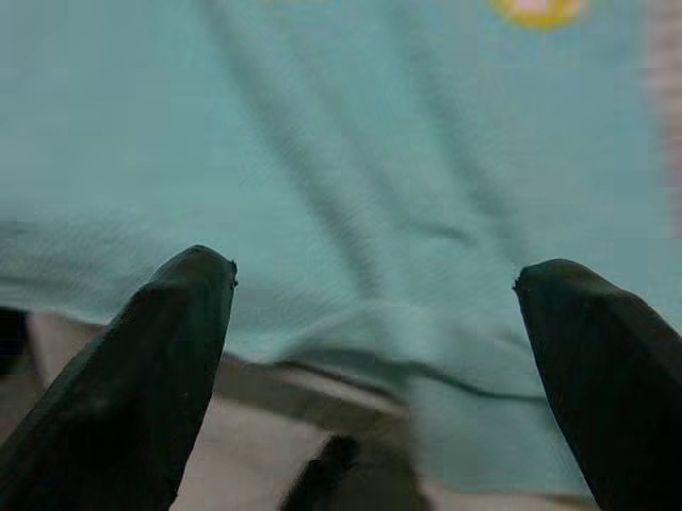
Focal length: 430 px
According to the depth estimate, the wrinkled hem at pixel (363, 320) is 6.6 inches from the camera.
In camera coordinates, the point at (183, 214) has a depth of 7.1 inches.
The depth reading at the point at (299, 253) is 6.9 inches.
